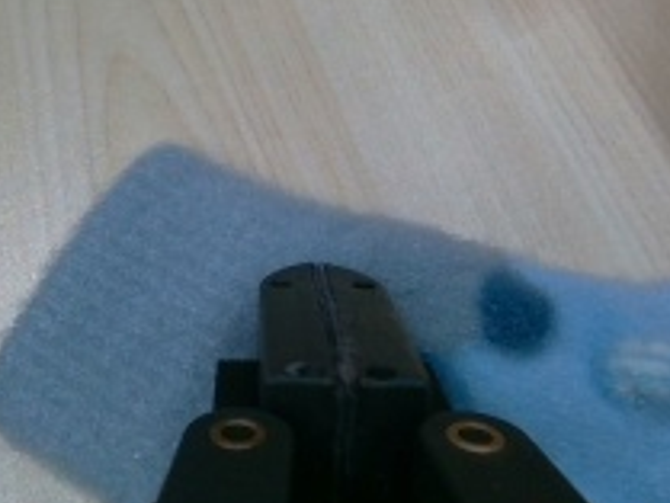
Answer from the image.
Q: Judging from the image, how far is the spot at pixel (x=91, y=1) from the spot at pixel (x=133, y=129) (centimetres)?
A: ~3.4 centimetres
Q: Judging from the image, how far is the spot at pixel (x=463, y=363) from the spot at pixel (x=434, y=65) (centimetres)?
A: ~5.8 centimetres
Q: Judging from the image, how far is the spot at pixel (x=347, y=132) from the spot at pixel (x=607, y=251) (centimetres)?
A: ~4.9 centimetres
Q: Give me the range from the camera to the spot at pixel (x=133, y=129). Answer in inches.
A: ~5.2 inches
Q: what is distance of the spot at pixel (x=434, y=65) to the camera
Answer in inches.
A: ~5.4 inches
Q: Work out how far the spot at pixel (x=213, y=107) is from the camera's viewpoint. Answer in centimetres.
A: ~13.3 centimetres
